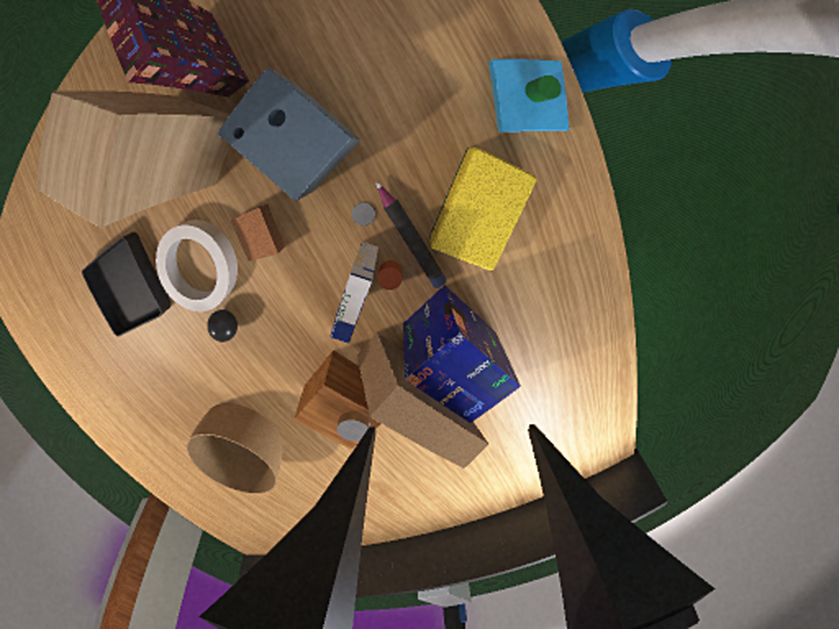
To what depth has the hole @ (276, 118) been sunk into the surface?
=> 1.2 centimeters
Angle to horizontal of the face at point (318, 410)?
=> 0°
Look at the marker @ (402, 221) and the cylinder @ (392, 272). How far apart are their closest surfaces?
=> 2.0 centimeters
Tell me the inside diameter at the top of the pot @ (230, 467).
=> 14.9 centimeters
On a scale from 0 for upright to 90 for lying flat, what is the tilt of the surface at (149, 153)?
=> 0°
